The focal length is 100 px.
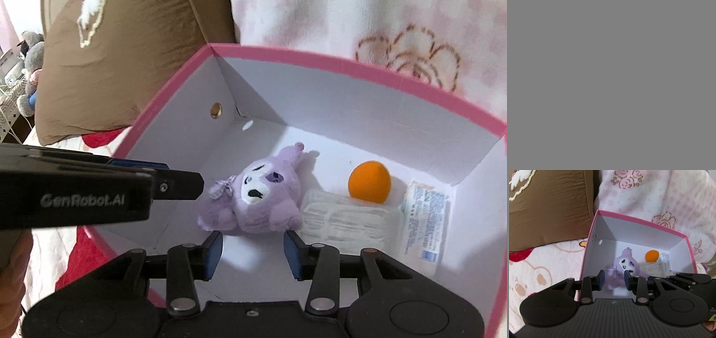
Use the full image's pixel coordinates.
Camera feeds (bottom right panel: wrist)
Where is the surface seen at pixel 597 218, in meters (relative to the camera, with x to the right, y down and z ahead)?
(-0.040, -0.078, 0.232)

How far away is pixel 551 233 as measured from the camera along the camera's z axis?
224mm

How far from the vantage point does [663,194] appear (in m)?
0.193

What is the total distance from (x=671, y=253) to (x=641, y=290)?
0.314 m

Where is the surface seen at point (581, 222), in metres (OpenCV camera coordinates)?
(-0.085, -0.074, 0.241)

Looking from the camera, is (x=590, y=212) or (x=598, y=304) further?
(x=590, y=212)

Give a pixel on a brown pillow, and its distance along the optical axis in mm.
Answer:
(547, 208), 174 mm

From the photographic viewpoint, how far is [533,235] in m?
0.203

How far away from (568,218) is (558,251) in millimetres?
104

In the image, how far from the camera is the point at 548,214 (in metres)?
0.183

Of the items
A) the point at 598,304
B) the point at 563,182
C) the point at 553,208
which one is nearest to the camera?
the point at 598,304

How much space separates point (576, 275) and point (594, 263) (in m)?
0.062

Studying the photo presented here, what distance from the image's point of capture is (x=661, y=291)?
2.58 inches

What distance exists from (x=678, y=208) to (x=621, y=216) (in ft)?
0.583

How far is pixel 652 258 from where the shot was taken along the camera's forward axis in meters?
0.278

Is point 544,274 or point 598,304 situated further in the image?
point 544,274

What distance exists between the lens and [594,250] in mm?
282

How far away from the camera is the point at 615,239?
0.310 m
